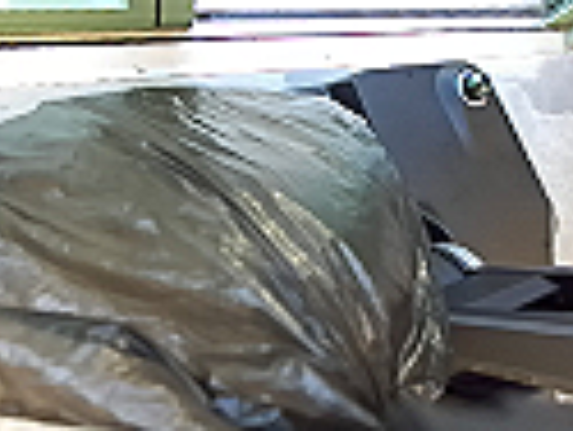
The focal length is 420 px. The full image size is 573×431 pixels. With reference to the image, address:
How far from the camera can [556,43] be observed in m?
1.18

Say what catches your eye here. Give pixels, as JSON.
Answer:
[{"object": "trash bag", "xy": [176, 231]}]

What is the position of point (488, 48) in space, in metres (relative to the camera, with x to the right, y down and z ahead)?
(0.510, -0.424, 1.068)

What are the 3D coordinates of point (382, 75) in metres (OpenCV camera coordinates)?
(0.131, -0.192, 0.573)

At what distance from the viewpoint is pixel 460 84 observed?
1.964 ft

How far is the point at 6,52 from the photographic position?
26.95 inches

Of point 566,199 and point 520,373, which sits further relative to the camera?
point 566,199

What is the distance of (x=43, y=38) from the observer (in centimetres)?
70.1

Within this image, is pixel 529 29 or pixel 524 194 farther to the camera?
pixel 529 29

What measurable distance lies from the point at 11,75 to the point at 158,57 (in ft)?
0.80

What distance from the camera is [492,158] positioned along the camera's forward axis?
1.921ft

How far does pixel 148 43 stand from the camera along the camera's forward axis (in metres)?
0.76

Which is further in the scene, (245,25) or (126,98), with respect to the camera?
(245,25)

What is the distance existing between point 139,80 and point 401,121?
47.1 centimetres

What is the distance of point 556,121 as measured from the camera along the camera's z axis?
3.720ft

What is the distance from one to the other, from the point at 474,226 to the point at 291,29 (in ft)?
1.84

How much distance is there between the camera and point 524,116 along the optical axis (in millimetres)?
1098

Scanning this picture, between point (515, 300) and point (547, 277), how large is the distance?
0.117ft
